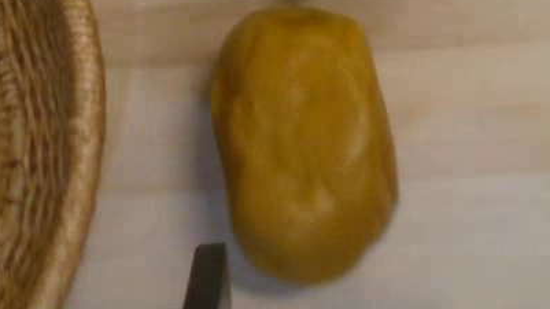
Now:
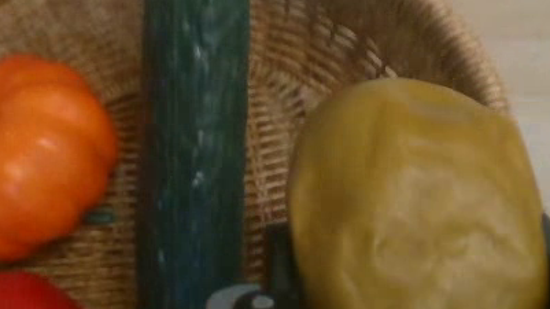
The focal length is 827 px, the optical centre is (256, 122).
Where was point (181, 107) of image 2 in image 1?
out of view
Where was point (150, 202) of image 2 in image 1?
out of view
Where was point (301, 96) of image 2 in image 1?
out of view
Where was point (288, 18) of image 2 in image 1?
out of view
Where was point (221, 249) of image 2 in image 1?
out of view
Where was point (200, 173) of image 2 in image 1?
out of view
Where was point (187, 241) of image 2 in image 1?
out of view
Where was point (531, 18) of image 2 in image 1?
out of view
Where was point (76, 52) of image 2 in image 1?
out of view
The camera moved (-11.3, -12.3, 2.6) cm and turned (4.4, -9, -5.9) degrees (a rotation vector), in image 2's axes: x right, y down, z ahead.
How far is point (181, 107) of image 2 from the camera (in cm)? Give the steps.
Same point in image 1: out of view, so can't triangulate
Depth by eye ≈ 29.0 cm
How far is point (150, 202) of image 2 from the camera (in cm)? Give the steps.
Same point in image 1: out of view, so can't triangulate
Depth by eye ≈ 29.5 cm
